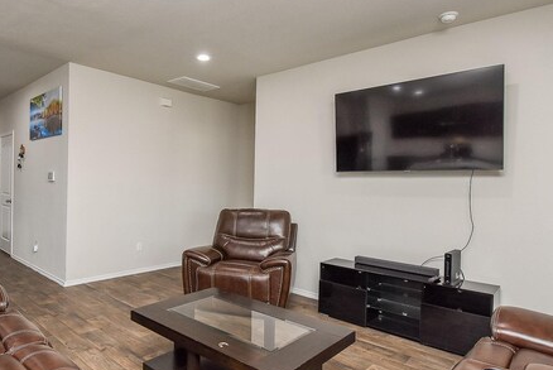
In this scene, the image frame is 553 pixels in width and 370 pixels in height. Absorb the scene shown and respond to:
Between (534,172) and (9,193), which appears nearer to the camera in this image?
(534,172)

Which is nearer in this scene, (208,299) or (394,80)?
(208,299)

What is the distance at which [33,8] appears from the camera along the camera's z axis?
282 cm

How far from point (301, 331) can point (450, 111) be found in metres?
2.19

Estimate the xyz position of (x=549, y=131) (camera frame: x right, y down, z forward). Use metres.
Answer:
(2.00, -0.39, 3.01)

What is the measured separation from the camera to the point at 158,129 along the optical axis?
5131 mm

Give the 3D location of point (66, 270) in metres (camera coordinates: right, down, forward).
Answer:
(-2.43, 0.99, 4.13)

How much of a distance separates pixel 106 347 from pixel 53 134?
2.92m

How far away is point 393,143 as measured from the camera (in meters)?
3.54

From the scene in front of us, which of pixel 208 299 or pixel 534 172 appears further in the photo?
pixel 534 172

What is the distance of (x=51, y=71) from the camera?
4.49 metres

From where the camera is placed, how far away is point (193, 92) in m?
5.58

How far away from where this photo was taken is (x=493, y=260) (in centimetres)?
321

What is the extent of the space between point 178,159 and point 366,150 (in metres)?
2.85

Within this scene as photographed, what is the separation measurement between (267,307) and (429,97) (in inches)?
86.6

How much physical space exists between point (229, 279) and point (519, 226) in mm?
2366

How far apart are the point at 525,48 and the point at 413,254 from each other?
1855 mm

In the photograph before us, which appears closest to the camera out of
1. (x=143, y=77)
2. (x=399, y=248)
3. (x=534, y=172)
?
(x=534, y=172)

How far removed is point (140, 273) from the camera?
192 inches

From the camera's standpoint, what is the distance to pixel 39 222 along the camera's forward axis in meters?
4.68

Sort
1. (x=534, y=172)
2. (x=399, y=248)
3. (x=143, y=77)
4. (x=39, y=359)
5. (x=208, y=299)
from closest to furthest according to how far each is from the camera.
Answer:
1. (x=39, y=359)
2. (x=208, y=299)
3. (x=534, y=172)
4. (x=399, y=248)
5. (x=143, y=77)

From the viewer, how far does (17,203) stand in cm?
528

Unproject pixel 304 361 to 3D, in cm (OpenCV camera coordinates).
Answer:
(12, 80, 171)
